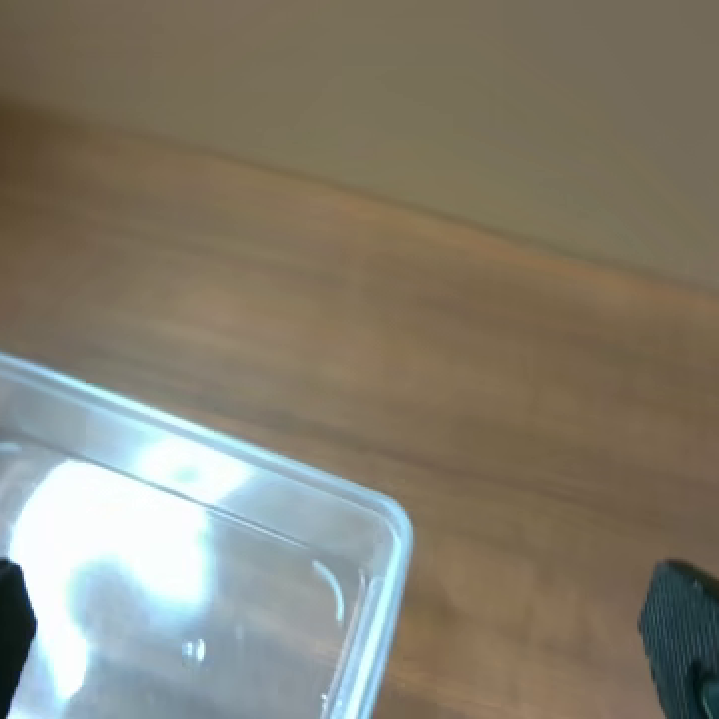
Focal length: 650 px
fingertip advance needed to reach the container at column 210, row 558: 245 mm
lateral correction for the container at column 210, row 558: 84 mm left
